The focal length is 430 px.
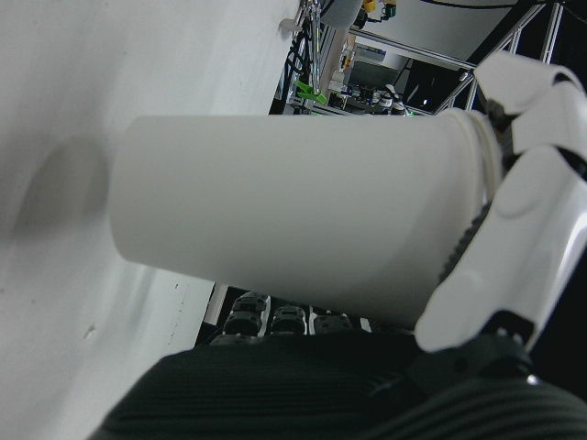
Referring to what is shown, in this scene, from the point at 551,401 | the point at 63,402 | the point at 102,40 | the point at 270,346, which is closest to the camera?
the point at 551,401

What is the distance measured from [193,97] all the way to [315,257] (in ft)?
0.552

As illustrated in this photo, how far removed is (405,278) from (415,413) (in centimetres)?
4.7

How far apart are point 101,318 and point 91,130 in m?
0.102

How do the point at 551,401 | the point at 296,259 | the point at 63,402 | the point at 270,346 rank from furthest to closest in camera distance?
the point at 63,402, the point at 296,259, the point at 270,346, the point at 551,401

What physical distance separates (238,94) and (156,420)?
30.3 cm

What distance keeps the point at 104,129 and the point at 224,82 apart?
150 millimetres

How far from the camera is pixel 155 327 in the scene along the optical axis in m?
0.312

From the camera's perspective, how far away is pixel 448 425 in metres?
0.063

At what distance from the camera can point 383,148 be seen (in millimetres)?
112

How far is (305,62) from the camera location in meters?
0.688

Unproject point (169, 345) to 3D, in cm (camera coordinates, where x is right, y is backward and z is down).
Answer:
(-10.9, -36.8, 10.6)

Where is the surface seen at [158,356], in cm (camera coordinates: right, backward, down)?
(-11.0, -34.2, 10.7)

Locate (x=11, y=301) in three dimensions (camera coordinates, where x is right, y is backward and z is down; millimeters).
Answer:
(-93, -139, 26)

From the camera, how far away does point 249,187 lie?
0.384 feet

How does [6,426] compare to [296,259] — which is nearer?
[296,259]

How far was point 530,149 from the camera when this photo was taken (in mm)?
82

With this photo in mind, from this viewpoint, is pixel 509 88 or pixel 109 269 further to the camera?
pixel 109 269

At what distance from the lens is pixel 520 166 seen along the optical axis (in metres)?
0.081

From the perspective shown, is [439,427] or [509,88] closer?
[439,427]

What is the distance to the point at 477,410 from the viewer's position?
2.48 inches

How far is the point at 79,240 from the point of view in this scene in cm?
17.0

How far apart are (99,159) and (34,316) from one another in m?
0.063
